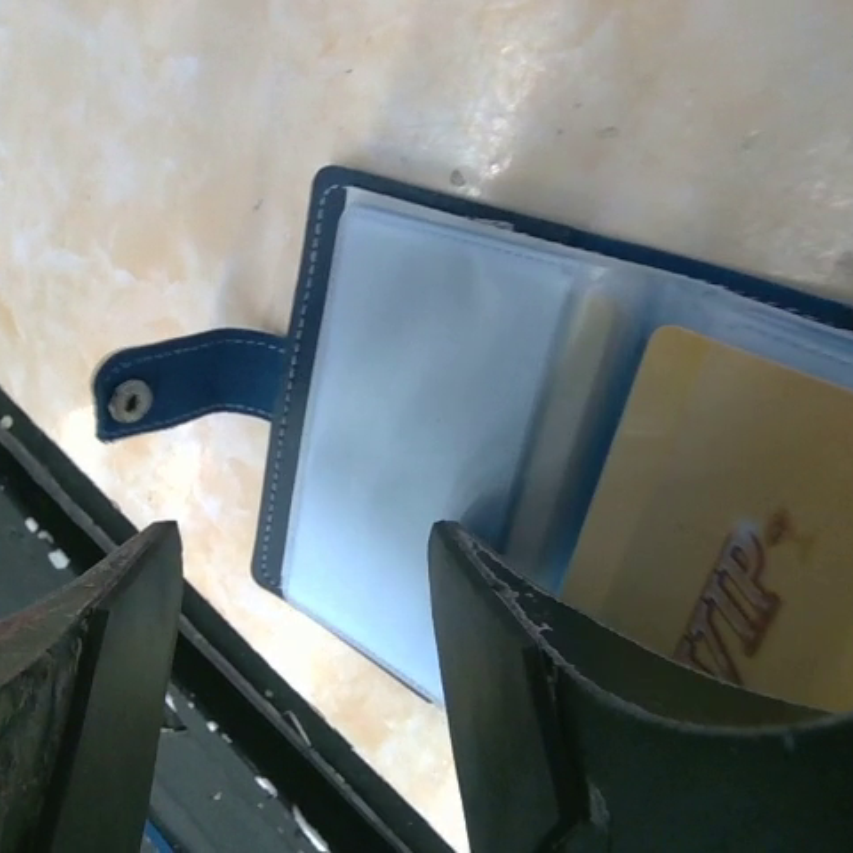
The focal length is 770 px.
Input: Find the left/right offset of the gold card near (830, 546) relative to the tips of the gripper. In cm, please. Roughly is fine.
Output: 7 to the right
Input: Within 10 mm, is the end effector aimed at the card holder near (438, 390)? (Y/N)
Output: N
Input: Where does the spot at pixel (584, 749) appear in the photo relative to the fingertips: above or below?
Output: below
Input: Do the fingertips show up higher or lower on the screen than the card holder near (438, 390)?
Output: lower
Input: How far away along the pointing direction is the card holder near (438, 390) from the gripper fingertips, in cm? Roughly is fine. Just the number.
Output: 2
